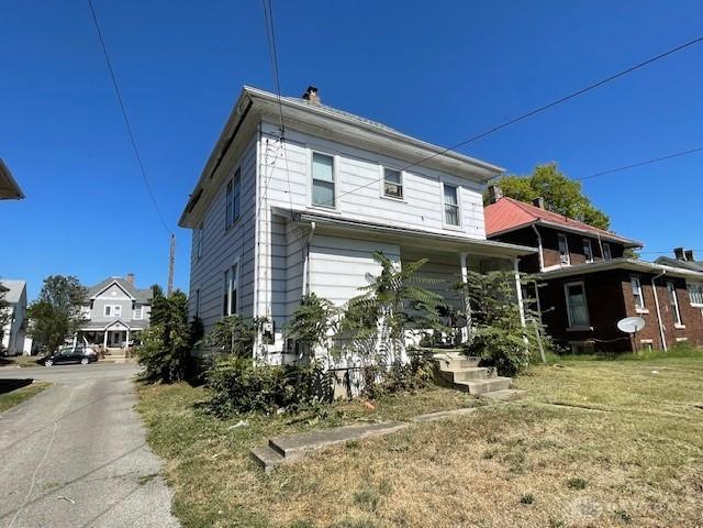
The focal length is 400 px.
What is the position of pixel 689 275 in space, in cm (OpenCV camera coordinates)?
(1600, 55, 1897)

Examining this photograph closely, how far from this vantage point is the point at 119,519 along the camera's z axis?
11.1ft

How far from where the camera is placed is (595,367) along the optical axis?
36.5ft

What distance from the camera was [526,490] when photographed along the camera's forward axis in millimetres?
3400

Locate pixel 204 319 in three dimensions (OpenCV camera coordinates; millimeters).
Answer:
(-4918, 1860, 13430)

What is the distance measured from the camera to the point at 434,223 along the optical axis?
1188 centimetres

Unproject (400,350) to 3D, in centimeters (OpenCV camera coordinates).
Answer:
(100, 176, 819)

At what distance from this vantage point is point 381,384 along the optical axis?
7547mm

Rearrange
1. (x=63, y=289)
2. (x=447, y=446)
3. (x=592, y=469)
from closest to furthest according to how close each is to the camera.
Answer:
(x=592, y=469), (x=447, y=446), (x=63, y=289)

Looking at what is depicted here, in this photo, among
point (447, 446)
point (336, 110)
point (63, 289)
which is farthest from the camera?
point (63, 289)

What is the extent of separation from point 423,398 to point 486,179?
349 inches

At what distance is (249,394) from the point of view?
6.81 m

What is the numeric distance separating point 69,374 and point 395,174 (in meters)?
18.6

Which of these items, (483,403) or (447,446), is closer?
(447,446)

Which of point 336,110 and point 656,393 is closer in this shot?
point 656,393

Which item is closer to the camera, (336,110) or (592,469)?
(592,469)

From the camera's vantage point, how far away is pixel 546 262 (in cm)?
1889

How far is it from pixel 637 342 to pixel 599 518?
51.1 feet

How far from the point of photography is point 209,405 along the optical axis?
23.9 ft

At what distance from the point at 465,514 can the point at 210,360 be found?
303 inches

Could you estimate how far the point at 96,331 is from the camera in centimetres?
4712

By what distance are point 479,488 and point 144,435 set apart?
17.0ft

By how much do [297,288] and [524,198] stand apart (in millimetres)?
31675
